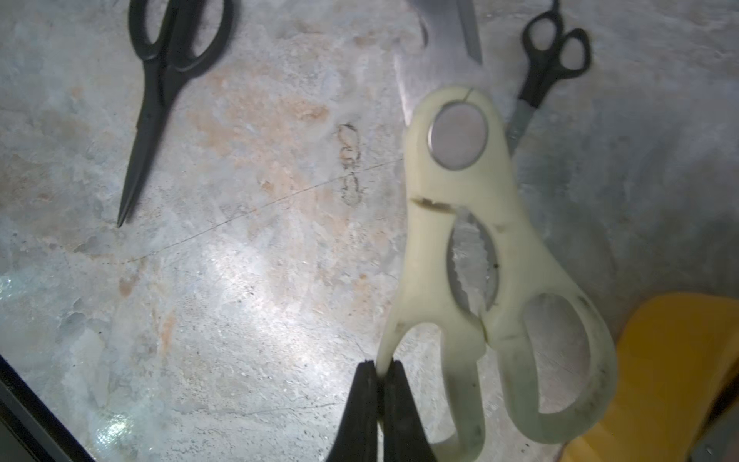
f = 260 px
**Where along the depth axis is the spot at (x=340, y=100), counting from the camera? Reply in plain English.**
Looks like 7.4 inches.

**Where along the depth axis is the spot at (x=385, y=447), counting from the camera? Reply in plain English.**
Looks like 2.4 inches.

**Where along the depth axis is the spot at (x=217, y=328), counting from the camera? Reply in plain English.**
Looks like 7.3 inches.

**Where along the depth axis is the spot at (x=94, y=324), counting from the camera? Reply in plain English.**
Looks like 7.2 inches.

**Where along the depth axis is the spot at (x=207, y=446), counting from the camera? Reply in plain English.**
Looks like 7.4 inches.

**Where along the depth axis is the spot at (x=251, y=422), counting from the camera? Reply in plain English.**
Looks like 7.4 inches.

**Tell me how far into the scene the spot at (x=167, y=87) sits, measured from the camera. Reply in plain English.**
Its depth is about 7.1 inches.

